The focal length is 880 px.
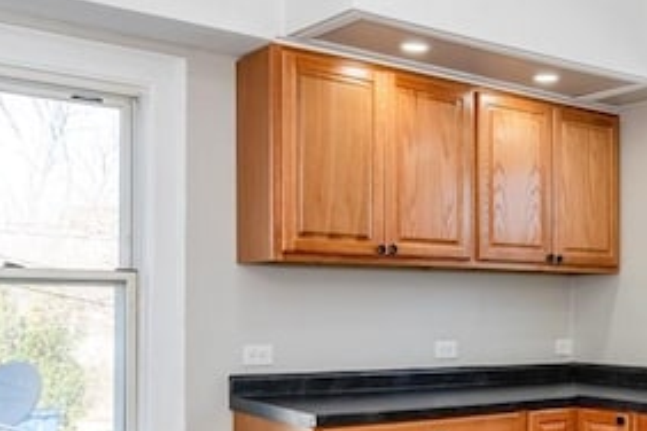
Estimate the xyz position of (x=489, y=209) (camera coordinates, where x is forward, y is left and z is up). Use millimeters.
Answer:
(3770, -714, 26)

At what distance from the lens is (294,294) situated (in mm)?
3655

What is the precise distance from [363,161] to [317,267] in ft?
1.63

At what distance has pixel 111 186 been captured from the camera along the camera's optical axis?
345cm

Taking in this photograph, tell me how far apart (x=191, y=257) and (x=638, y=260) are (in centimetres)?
207

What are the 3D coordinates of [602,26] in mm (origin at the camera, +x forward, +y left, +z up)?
(3621, -1144, 776)

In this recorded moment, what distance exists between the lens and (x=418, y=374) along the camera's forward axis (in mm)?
3880

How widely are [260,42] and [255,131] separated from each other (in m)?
0.32

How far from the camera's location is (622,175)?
13.8ft

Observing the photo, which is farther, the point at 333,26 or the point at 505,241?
the point at 505,241

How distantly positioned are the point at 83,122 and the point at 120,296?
2.11 ft

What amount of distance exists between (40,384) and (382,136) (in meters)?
1.54

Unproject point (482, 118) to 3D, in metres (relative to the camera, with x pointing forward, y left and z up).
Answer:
(3.80, -0.68, 0.41)

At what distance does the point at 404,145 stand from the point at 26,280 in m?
1.48

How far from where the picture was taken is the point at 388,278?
3.89m

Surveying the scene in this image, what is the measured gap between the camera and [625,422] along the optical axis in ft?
10.8

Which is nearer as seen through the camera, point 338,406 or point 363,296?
point 338,406

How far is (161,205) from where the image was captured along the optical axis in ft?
11.3

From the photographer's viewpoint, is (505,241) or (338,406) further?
(505,241)

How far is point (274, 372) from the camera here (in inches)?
141

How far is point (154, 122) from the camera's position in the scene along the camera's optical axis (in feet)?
11.4
